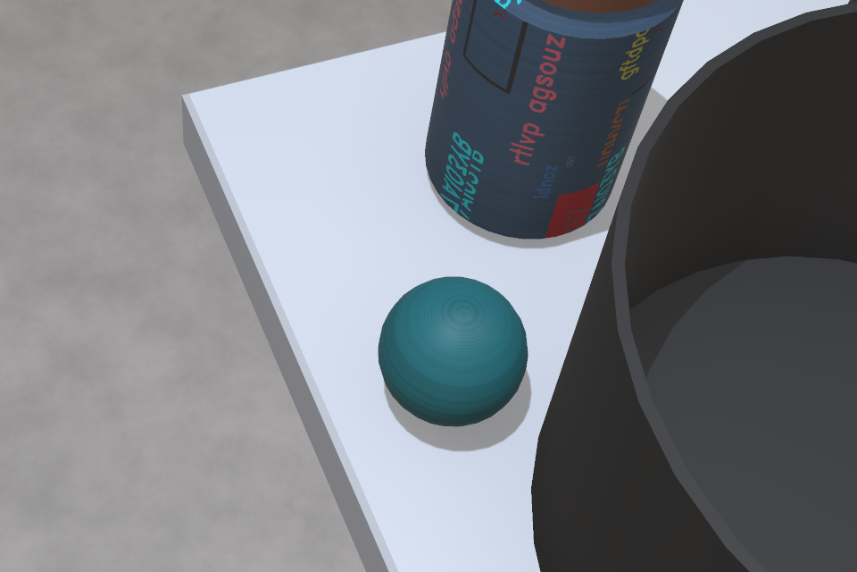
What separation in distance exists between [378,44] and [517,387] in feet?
3.686

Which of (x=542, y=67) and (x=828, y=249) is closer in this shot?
(x=542, y=67)

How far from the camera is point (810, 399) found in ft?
1.407

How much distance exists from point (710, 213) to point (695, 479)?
0.079 meters

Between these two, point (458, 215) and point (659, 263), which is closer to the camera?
point (659, 263)

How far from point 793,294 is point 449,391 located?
0.132 metres

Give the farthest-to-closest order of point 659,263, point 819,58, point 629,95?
point 659,263 > point 629,95 > point 819,58

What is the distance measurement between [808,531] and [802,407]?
4.1 centimetres

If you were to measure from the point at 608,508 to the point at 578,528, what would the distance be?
0.025 m

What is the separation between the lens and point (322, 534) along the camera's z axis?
3.846 feet

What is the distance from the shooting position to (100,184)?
134.0 cm

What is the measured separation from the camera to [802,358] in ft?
1.434

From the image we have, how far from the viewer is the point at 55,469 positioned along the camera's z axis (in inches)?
46.29

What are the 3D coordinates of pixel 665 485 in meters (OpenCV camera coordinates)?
(0.049, 0.041, 0.289)

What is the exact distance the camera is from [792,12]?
0.527 meters

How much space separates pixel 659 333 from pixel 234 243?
140mm

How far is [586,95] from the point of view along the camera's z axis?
1.281 ft

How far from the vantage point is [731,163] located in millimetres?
401

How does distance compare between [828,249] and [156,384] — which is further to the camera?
[156,384]

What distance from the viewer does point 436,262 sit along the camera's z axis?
44.5cm

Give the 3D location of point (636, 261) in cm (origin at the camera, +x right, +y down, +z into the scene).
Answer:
(6.0, -0.7, 40.8)

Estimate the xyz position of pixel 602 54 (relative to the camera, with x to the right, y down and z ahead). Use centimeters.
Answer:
(4.6, -6.2, 37.7)

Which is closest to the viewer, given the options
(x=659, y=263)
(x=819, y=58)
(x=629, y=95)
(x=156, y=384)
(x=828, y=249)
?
(x=819, y=58)
